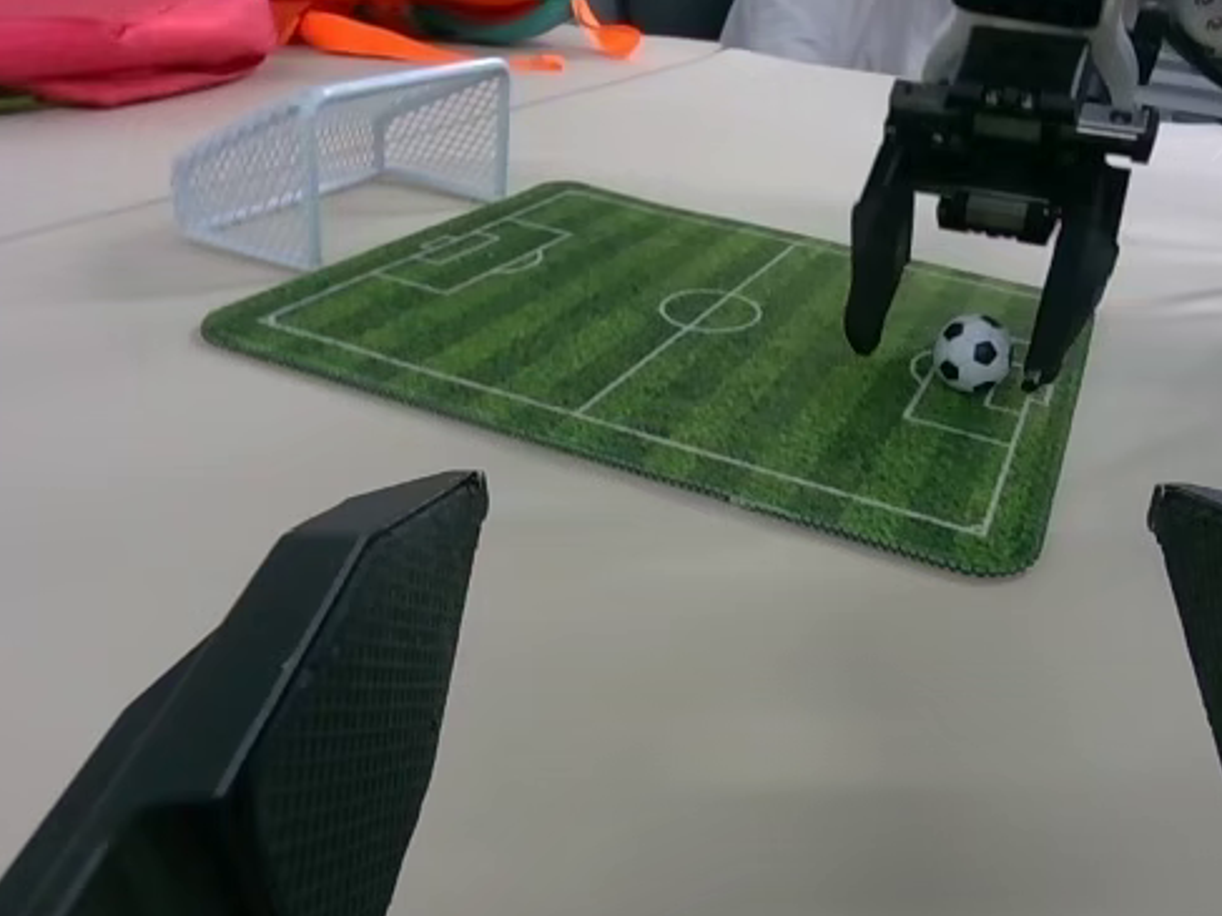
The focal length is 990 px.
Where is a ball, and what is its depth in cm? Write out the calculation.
Location: (977, 345)
Edges: (973, 314), (973, 392)
Size in pixels = 392 - 314 = 78 px
Physical size ≈ 2.2 cm
Distance from the camera = focal length × physical size / size in pixels = 990 × 2.2 / 78 = 27.9 cm
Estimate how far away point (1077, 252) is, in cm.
25.1
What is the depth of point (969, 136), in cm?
26.8
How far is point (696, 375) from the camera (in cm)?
26.7
